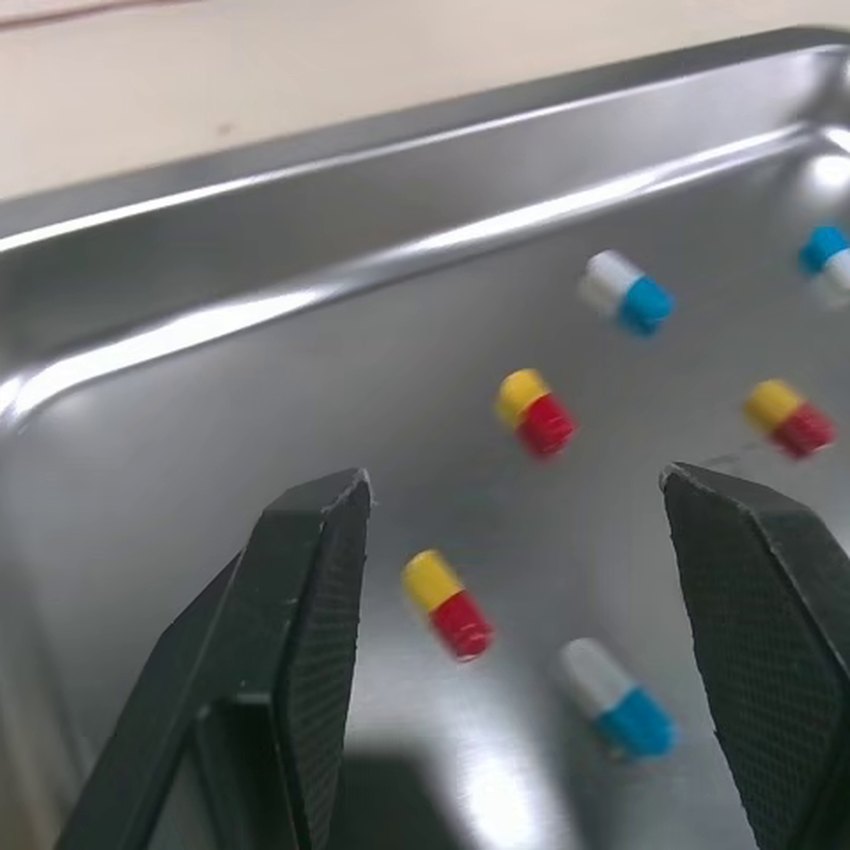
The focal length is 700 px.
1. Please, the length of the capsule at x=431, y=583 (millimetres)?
21mm
